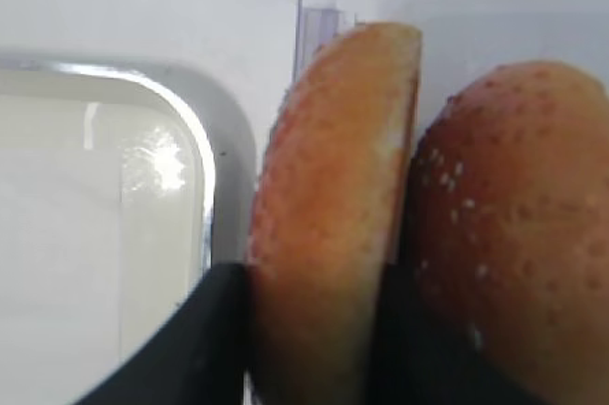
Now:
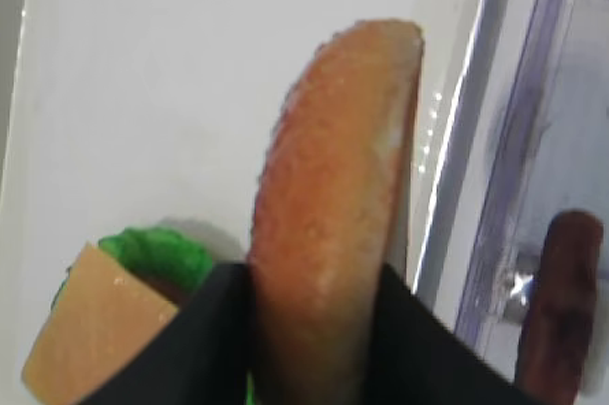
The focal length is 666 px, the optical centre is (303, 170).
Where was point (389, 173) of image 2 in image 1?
moved
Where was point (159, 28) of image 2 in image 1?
out of view
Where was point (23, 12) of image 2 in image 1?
out of view
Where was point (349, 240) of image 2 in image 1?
moved
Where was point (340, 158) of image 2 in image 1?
moved
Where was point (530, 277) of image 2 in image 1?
out of view
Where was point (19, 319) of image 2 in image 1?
out of view
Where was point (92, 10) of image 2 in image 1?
out of view
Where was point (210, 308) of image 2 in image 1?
on the gripper
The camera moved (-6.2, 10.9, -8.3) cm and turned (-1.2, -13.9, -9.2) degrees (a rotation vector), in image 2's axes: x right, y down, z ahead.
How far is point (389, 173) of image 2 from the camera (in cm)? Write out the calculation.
Match in image 1: it moved, so can't triangulate
Depth by eye ≈ 10.5 cm
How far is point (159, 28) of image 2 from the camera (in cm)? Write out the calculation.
Match in image 1: out of view, so can't triangulate
Depth by eye ≈ 34.5 cm
